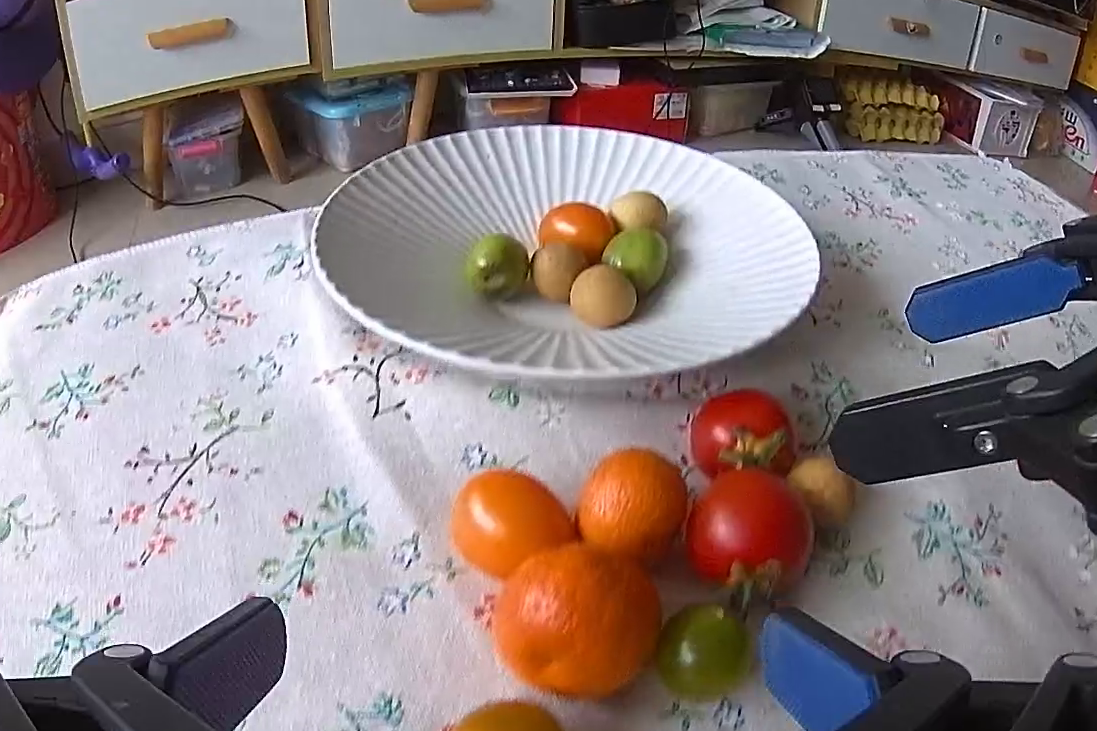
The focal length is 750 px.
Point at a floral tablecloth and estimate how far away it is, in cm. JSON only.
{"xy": [167, 452], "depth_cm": 25.4}
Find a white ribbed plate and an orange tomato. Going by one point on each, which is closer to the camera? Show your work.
White ribbed plate: at (387, 232), depth ≈ 31.1 cm
Orange tomato: at (512, 522), depth ≈ 20.8 cm
Compare the depths: 20.8 < 31.1
Closer: orange tomato
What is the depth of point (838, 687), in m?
0.099
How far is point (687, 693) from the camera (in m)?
0.183
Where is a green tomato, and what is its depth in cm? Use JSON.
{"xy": [702, 649], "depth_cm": 18.1}
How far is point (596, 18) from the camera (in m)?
1.064
